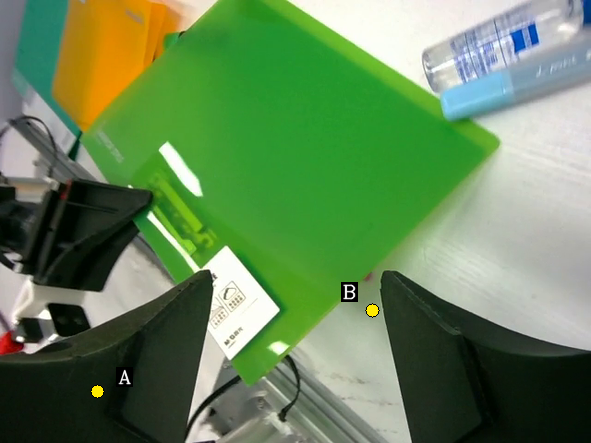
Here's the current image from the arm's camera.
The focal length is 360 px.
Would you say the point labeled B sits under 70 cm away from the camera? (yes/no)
yes

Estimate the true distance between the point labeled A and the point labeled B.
27.4 cm

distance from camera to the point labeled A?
6.6 cm

